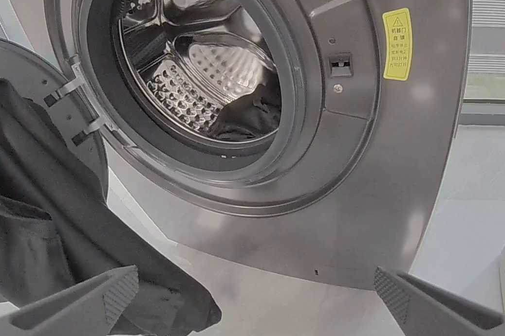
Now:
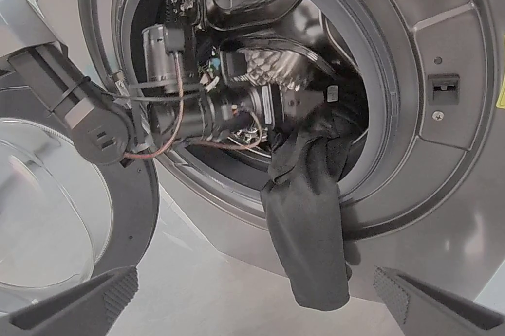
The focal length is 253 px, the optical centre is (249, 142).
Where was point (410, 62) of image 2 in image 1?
[310, 43]
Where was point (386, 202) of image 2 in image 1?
[306, 172]
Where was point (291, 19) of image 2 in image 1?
[239, 17]
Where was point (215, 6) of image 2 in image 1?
[171, 3]
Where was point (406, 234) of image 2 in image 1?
[328, 204]
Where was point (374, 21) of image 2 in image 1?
[279, 9]
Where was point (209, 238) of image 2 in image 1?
[158, 224]
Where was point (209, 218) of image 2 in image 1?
[157, 201]
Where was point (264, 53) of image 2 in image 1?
[214, 48]
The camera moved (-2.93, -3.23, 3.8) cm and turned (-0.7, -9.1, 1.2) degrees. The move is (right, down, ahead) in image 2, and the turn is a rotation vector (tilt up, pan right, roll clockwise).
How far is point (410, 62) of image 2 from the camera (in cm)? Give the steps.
Same point in image 1: (310, 43)
Lens distortion: too large to triangulate
Depth ≈ 14.9 cm
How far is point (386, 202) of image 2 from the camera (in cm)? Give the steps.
Same point in image 1: (306, 172)
Lens distortion: too large to triangulate
Depth ≈ 24.1 cm
